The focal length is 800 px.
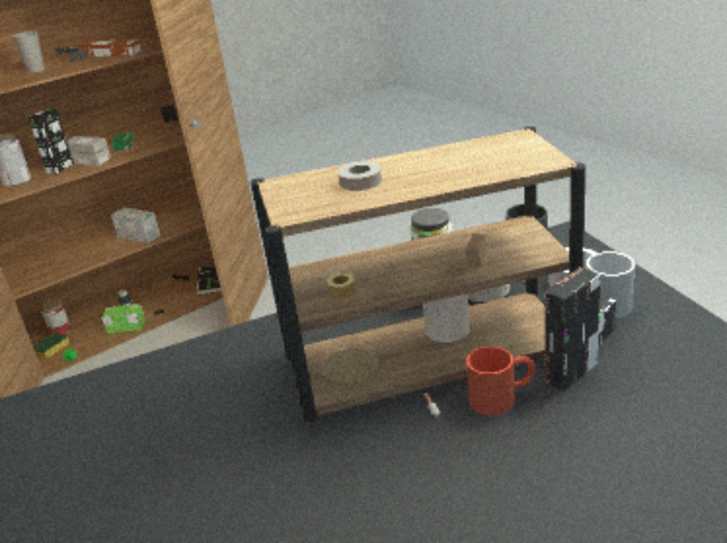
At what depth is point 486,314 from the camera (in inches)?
53.57

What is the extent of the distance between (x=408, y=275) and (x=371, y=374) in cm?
17.2

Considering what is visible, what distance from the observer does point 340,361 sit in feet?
4.230

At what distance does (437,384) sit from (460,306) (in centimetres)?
13.1

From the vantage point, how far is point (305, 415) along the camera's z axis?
3.911 ft

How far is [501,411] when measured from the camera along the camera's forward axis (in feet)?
3.795

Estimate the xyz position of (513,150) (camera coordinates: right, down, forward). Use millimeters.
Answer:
(225, -180, 1182)

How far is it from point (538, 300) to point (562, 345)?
24.1 centimetres

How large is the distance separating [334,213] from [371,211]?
0.162ft

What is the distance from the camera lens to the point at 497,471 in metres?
1.060

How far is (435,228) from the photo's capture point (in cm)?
143.7

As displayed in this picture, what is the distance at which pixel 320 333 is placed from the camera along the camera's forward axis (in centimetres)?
139.8

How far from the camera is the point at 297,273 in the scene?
1.250 meters

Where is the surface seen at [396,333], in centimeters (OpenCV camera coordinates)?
(5.7, 10.6, 134.3)

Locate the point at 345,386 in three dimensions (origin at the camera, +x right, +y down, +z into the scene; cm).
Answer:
(-2.6, 17.9, 123.7)

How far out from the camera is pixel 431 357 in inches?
50.17
